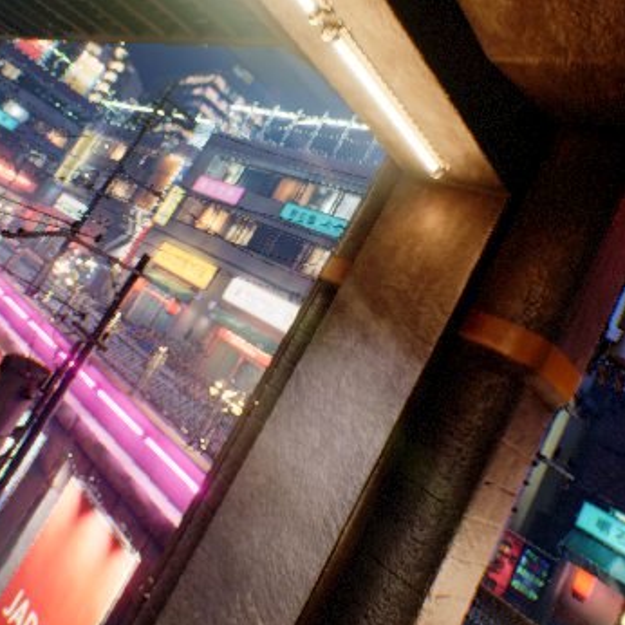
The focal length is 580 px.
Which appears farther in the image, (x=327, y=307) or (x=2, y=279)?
(x=2, y=279)

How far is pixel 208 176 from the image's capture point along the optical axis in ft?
114

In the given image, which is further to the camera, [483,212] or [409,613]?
[483,212]

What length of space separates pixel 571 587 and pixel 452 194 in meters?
14.3

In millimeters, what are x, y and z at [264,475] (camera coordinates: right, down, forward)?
(-502, 1722, 6720)

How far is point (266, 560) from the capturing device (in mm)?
6325

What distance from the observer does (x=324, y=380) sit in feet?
22.0

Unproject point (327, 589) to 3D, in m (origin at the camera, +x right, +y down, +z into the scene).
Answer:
(0.17, 2.64, 6.13)

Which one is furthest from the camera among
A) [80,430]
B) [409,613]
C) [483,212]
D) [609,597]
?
[609,597]

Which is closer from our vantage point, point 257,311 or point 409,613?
point 409,613

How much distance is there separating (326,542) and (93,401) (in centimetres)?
974

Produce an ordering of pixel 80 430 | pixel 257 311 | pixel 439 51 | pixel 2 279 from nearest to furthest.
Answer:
pixel 439 51, pixel 80 430, pixel 2 279, pixel 257 311

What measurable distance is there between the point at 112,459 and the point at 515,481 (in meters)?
8.38

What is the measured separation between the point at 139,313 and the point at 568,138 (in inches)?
1232

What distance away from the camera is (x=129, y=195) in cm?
4644

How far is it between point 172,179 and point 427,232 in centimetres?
3777

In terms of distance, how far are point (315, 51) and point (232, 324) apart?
22292mm

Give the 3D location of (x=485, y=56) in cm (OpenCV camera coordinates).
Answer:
(163, -242, 507)

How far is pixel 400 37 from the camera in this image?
439 centimetres

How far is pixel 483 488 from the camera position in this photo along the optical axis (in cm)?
602

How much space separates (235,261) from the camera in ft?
98.0

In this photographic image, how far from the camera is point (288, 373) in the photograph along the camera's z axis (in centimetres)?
757

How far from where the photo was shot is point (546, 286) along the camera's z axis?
19.5 feet
